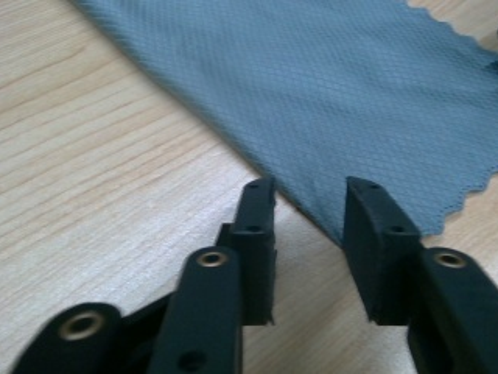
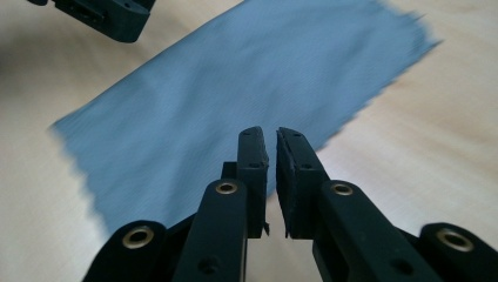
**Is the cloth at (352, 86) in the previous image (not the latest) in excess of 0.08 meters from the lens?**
Yes.

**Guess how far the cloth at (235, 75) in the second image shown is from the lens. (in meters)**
0.170

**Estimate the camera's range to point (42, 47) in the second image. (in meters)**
0.195

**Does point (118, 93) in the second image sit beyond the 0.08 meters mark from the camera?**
Yes.

